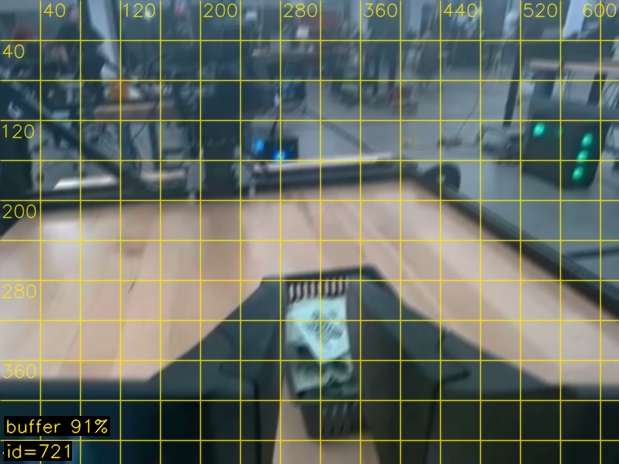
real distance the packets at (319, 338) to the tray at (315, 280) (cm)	8.5
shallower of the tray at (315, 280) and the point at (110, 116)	tray at (315, 280)
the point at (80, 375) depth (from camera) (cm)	34.6
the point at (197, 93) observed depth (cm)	52.6
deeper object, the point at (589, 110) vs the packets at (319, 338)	point at (589, 110)
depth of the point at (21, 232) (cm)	61.4
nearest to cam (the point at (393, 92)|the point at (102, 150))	point at (102, 150)
